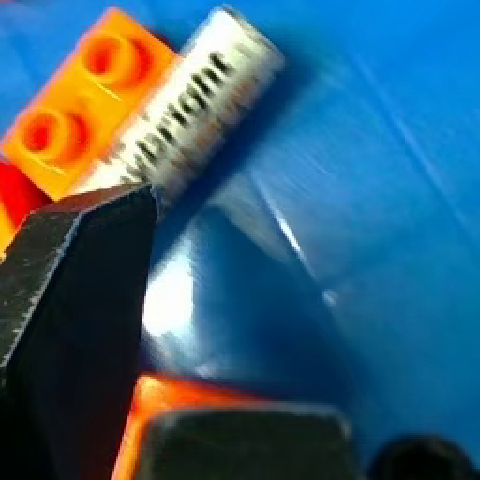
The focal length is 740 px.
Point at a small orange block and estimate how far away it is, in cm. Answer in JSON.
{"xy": [117, 66], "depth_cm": 11.4}
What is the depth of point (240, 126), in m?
0.122
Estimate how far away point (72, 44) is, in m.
0.131
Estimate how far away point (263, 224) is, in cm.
11.7
